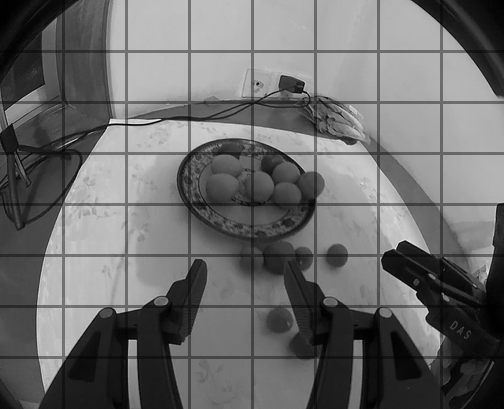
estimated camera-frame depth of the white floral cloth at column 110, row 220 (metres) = 0.179
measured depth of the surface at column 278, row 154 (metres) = 0.255
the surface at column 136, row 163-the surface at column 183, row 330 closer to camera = surface at column 183, row 330
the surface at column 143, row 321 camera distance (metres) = 0.061
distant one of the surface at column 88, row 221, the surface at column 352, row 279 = surface at column 352, row 279
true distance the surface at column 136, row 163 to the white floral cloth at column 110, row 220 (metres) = 0.099
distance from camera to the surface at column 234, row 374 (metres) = 0.120
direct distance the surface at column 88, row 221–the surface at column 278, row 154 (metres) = 0.259
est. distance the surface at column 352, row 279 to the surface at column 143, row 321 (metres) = 0.221
